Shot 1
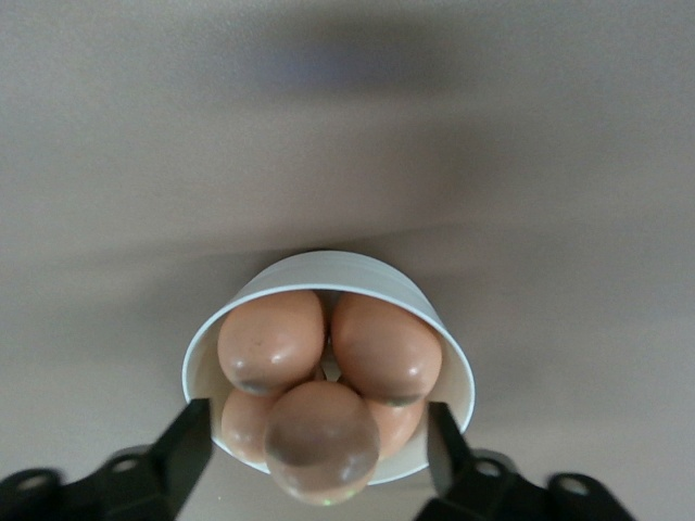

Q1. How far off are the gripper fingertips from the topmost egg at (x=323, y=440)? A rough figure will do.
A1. 20 mm

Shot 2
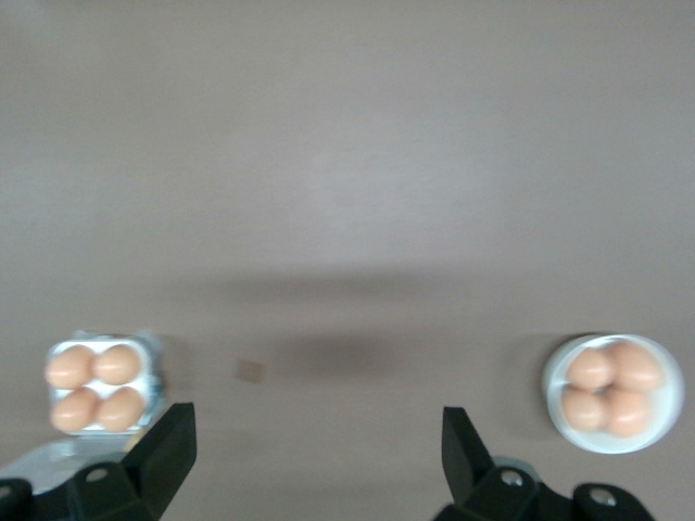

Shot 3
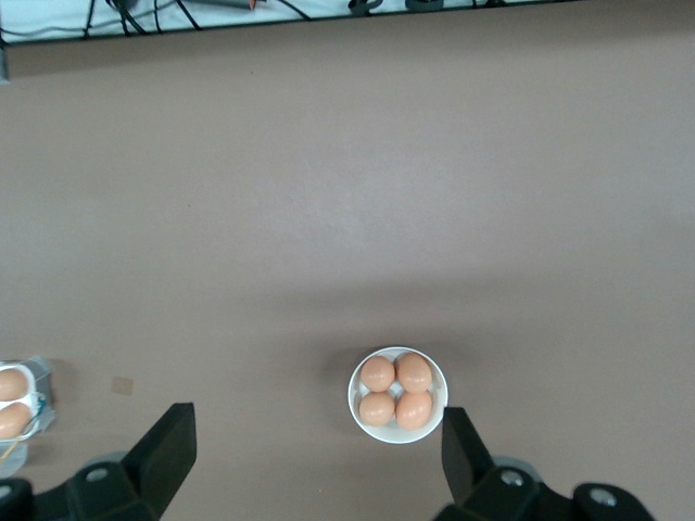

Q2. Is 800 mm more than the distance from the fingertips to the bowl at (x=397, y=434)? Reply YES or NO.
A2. YES

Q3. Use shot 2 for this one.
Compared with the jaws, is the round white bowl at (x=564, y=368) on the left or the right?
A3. right

